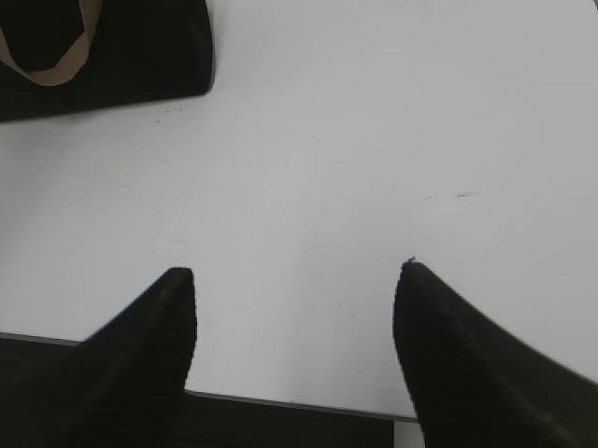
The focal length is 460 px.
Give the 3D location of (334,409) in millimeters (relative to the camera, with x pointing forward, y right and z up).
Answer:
(307, 22, -135)

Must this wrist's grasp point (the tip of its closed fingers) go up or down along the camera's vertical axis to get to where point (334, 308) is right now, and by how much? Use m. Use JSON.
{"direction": "down", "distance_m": 0.051}

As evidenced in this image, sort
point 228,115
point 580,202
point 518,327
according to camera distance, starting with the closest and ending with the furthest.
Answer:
1. point 518,327
2. point 580,202
3. point 228,115

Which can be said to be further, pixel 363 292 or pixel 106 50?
pixel 106 50

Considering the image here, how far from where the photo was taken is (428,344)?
0.319 feet

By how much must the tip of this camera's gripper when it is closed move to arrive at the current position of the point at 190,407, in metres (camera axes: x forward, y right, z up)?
(0.190, -0.074, -0.110)

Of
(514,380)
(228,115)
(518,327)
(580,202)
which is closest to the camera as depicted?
(514,380)

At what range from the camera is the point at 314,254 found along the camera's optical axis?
14.64 inches

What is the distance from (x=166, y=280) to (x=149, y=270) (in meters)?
0.276

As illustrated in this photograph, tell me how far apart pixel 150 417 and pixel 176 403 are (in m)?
0.018

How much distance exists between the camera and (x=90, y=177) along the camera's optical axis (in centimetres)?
42.1

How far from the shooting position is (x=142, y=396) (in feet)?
0.273

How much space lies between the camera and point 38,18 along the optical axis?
0.381 metres

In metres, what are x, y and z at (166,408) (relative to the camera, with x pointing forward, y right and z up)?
(0.098, -0.028, -0.043)

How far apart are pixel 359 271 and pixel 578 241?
0.180 m

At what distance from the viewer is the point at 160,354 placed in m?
0.093

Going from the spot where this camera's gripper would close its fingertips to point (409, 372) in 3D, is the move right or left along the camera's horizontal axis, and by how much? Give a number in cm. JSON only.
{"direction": "right", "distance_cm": 2.7}

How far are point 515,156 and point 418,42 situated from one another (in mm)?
182

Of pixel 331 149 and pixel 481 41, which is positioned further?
pixel 481 41

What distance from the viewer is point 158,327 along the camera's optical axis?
0.092m

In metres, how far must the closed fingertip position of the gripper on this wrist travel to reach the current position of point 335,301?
0.234

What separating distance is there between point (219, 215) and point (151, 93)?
163mm

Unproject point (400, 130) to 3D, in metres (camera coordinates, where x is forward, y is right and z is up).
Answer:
(0.447, 0.096, 0.075)

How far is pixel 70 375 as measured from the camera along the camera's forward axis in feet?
0.238

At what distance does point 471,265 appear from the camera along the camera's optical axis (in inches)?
14.32

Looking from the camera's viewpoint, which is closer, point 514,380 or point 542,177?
point 514,380

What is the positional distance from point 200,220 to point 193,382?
0.436 feet
